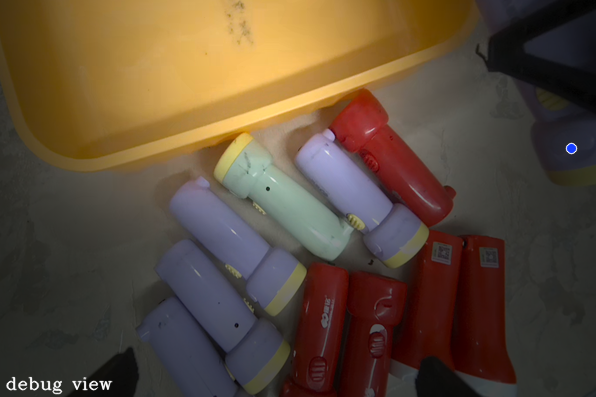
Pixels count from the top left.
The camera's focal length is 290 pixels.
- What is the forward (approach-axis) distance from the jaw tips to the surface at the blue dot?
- The surface at the blue dot is 8 cm ahead.
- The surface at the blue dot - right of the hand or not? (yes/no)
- Yes.
